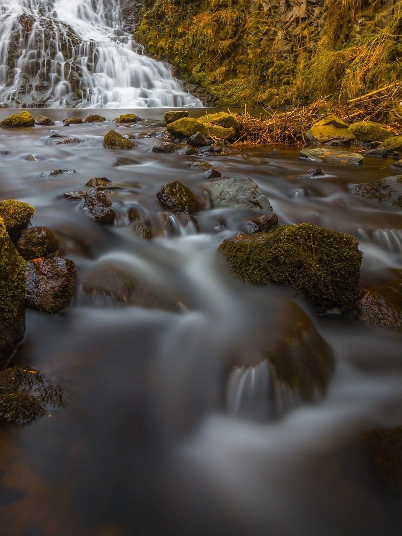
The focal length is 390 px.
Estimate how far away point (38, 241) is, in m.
2.881
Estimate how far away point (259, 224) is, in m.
3.648
